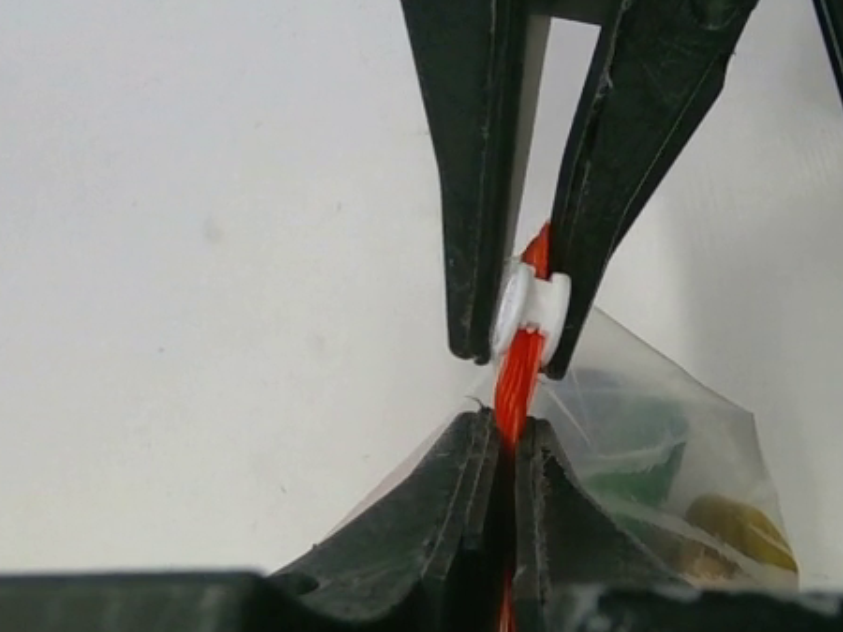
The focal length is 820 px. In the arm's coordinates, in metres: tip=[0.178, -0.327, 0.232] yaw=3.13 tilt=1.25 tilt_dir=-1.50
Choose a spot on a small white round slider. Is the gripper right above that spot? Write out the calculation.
Small white round slider: at (534, 300)
Going straight down, the gripper lands at: (662, 547)
Offset right in the image ~ 0.008 m (measured in the arm's xy plane; from this camera angle, the point appears left of the landing spot)
Offset up in the image ~ 0.019 m
Image right, in the arm's axes = (cos(yaw), sin(yaw)) = (cos(3.13), sin(3.13)) = (-1.000, 0.012)
Image up, in the arm's axes = (-sin(yaw), cos(yaw)) = (-0.012, -1.000)
Move = offset right * image right + offset up * image up = 0.008 * (-1.000, 0.012) + 0.019 * (-0.012, -1.000) = (-0.008, -0.019) m
New position = tip + move = (0.178, -0.327) + (-0.008, -0.019) = (0.170, -0.346) m
Distance to move = sqrt((-0.008)**2 + (-0.019)**2) = 0.021 m
Lined up (within 0.02 m)? 0.021 >= 0.02, so no
